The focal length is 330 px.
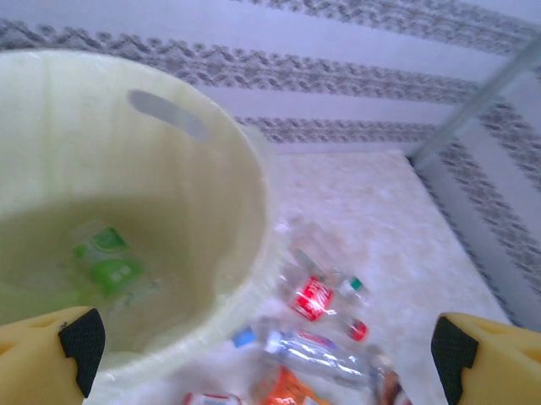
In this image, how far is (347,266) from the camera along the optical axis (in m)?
0.633

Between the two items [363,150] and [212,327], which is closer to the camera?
[212,327]

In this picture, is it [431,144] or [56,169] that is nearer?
[56,169]

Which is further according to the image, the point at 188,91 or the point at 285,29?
the point at 285,29

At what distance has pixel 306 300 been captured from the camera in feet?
1.651

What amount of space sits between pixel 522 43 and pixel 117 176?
0.810 meters

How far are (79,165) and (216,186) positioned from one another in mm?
164

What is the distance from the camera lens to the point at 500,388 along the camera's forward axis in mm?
69

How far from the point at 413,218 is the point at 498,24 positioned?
40.8cm

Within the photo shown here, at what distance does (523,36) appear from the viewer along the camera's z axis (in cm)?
65.5

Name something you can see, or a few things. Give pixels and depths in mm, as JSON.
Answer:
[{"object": "bin", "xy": [211, 211], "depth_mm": 366}]

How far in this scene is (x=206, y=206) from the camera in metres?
0.371

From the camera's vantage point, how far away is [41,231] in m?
0.403

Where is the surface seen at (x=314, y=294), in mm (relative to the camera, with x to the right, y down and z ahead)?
(76, 136, 505)

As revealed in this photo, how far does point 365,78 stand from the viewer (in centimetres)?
62.0

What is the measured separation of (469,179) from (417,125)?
0.189 metres

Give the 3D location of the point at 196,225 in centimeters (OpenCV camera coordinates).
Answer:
(-8.2, 2.5, 40.0)

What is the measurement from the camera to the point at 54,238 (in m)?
0.419
